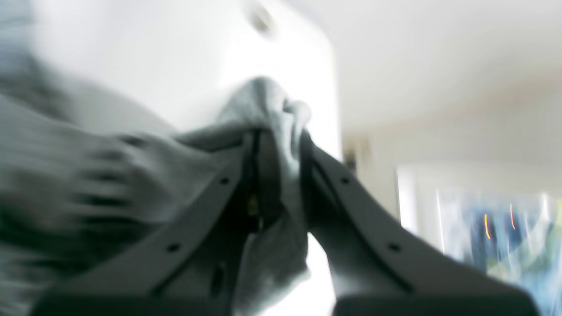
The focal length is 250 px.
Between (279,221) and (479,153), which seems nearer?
(279,221)

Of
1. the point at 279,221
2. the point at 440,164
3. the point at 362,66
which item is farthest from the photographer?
the point at 440,164

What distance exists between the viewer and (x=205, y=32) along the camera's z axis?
391mm

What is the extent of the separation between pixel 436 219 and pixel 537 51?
0.849 m

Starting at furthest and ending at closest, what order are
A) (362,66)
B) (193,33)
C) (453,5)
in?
(362,66)
(453,5)
(193,33)

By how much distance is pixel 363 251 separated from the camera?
0.206 ft

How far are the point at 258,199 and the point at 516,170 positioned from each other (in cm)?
136.2

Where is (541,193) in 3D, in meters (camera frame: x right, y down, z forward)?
(1.046, 0.143, 0.985)

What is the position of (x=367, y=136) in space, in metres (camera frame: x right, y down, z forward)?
(0.490, -0.124, 1.432)

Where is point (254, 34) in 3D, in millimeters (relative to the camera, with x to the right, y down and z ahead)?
(-47, -225, 459)

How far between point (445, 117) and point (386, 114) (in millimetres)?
265

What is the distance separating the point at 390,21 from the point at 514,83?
1.907 ft

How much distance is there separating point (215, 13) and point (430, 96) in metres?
0.894

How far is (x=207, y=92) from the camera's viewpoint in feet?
1.242

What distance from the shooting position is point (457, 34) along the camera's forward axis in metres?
0.674

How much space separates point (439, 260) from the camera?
0.055m

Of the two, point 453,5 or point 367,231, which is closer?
point 367,231

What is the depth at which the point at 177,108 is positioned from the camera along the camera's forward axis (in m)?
0.346

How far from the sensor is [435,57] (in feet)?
2.519

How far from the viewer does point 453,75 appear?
0.842 m

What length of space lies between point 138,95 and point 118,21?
0.092m

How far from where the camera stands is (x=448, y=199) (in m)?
1.238

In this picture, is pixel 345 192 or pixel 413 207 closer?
pixel 345 192
